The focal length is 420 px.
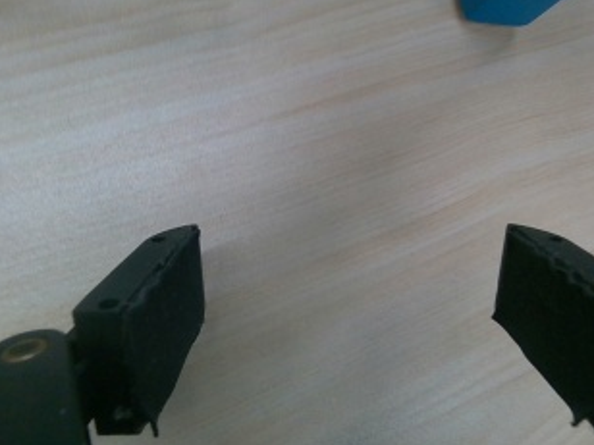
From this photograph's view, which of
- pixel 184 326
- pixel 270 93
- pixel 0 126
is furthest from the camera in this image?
pixel 270 93

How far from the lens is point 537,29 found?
0.17m

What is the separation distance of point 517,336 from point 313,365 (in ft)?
0.20

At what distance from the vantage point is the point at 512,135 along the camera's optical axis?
0.16m

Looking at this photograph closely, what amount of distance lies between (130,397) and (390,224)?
96 mm

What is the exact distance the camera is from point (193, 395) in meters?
0.12

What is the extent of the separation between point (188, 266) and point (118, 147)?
49 millimetres

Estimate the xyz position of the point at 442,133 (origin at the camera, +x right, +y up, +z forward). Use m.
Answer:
(0.052, 0.032, 0.148)

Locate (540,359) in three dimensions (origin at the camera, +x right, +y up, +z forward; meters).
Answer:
(0.049, -0.027, 0.081)

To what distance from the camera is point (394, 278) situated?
0.448 feet

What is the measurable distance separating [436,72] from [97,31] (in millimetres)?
112

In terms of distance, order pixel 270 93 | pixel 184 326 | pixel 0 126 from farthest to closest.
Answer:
pixel 270 93 > pixel 0 126 > pixel 184 326

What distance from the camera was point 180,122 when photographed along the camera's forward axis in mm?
123

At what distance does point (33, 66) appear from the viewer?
0.372 ft

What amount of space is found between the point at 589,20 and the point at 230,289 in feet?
0.62

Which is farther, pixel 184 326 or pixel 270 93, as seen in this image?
pixel 270 93

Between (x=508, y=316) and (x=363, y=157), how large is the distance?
6.8 cm

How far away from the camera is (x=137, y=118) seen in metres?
0.12

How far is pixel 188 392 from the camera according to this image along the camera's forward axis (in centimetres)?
11.5

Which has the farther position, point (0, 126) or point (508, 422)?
point (508, 422)

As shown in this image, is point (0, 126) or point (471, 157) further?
point (471, 157)

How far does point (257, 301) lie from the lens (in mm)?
123

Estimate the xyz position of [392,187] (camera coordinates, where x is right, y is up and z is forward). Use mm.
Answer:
(32, 12, 140)
